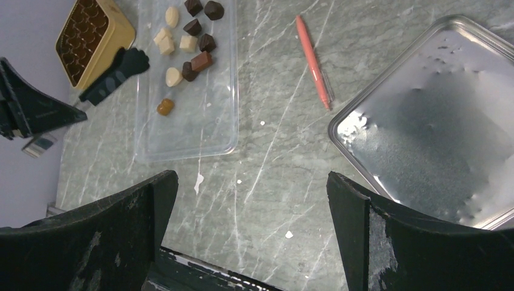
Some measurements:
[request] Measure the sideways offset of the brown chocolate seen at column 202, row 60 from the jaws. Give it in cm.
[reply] Maybe 9.3cm to the left.
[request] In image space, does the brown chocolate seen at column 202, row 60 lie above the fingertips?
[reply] Yes.
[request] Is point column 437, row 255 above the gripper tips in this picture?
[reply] No.
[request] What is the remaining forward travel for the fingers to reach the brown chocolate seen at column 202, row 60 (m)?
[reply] Still 0.303m.
